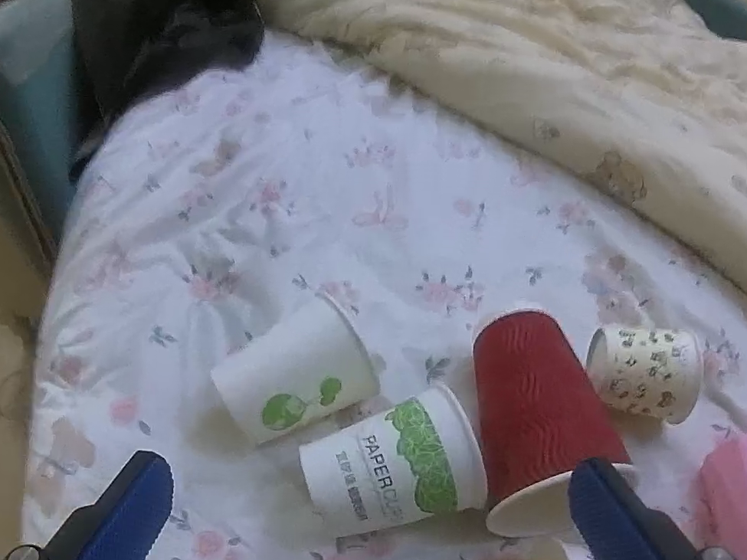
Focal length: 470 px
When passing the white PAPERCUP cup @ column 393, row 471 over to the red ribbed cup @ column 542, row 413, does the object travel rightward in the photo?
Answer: Yes.
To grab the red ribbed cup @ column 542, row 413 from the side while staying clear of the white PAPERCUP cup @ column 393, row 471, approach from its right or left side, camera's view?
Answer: Right.
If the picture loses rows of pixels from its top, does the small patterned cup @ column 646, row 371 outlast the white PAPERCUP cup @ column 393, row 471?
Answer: No.
